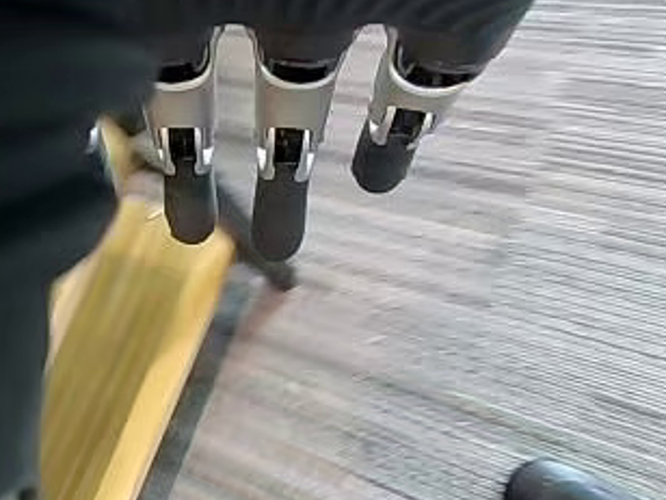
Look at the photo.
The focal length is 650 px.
Of the point at (442, 278) and the point at (78, 488), the one with the larger depth is the point at (442, 278).
distance from the point at (336, 451) to the point at (613, 485) is roughly twenty-two centimetres
The estimated depth of the point at (651, 250) from the camera is fifty-nine centimetres.
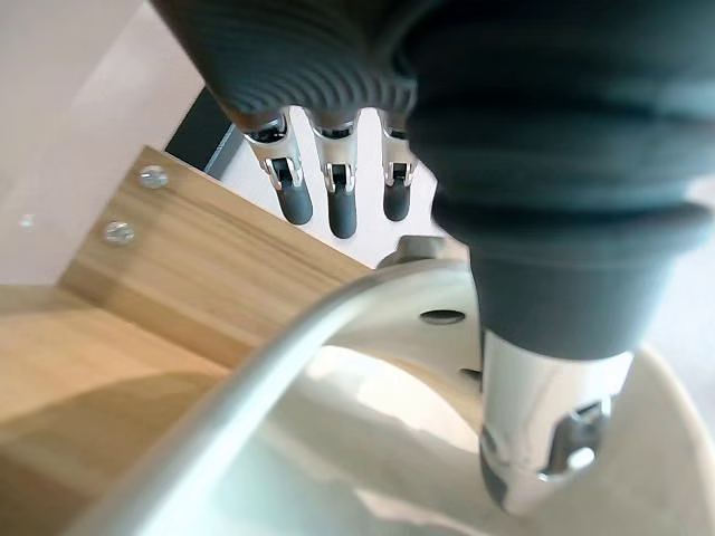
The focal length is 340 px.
distance from the point at (447, 281) to the point at (398, 505) is roughly seven centimetres
The estimated depth of the point at (264, 388) from the camera is eight centimetres.
